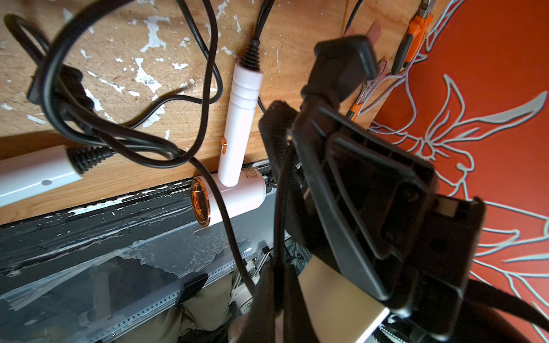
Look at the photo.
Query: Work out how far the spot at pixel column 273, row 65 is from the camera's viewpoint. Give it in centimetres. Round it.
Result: I'd say 26 centimetres.
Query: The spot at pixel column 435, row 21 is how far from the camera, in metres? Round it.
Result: About 0.40 metres from the camera.
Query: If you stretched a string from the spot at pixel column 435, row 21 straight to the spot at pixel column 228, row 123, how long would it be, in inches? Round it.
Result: About 19 inches.
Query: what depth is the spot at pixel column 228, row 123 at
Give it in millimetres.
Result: Roughly 249 millimetres from the viewpoint.
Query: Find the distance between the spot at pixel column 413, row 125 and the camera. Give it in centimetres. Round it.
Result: Close to 55 centimetres.
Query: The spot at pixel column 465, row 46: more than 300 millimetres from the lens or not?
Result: yes
